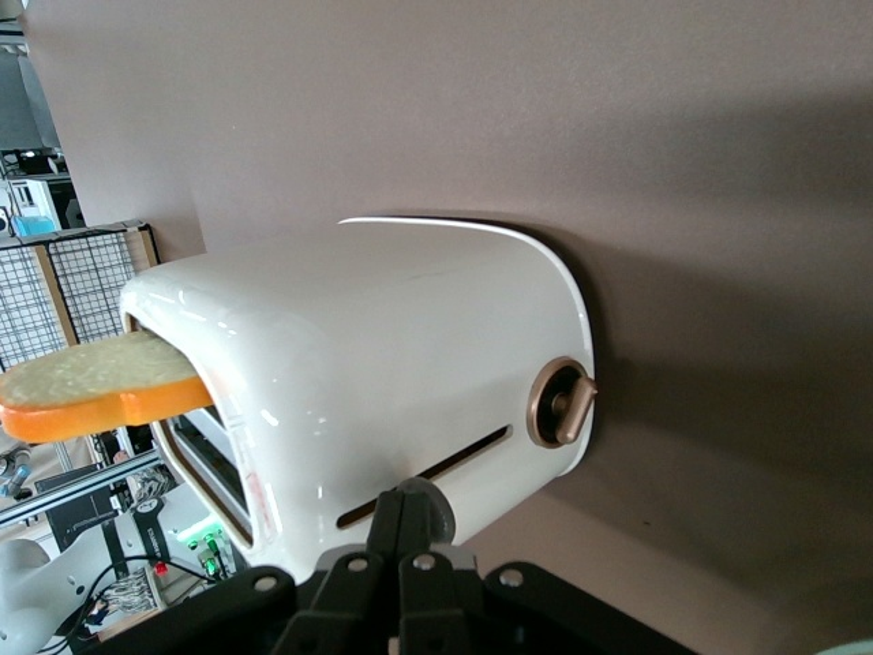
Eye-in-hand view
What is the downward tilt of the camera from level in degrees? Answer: 37
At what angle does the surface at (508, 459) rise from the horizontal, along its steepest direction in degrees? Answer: 88
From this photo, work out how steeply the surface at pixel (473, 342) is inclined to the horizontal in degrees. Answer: 89
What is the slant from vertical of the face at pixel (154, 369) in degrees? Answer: 2
